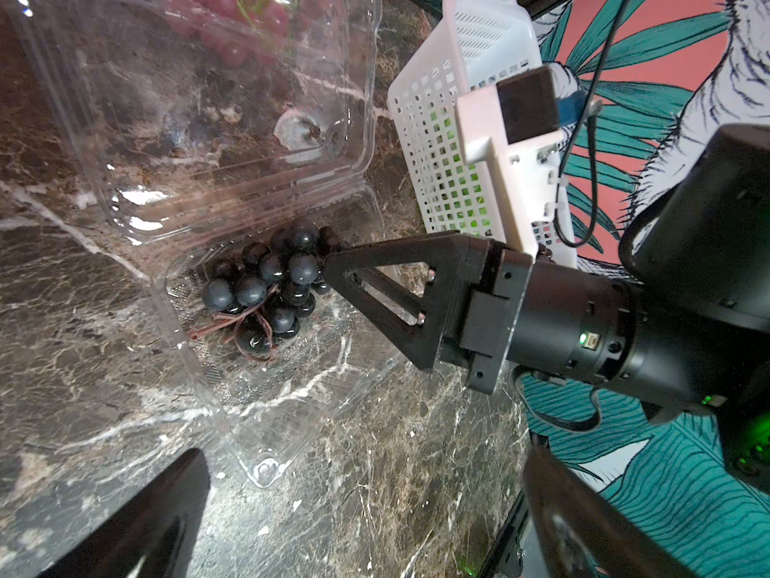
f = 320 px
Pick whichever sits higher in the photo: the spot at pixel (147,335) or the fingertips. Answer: the spot at pixel (147,335)
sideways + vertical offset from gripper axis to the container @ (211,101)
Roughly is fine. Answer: left 4 inches, up 4 inches
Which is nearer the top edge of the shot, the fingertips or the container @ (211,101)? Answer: the container @ (211,101)
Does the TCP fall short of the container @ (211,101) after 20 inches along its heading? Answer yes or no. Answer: no
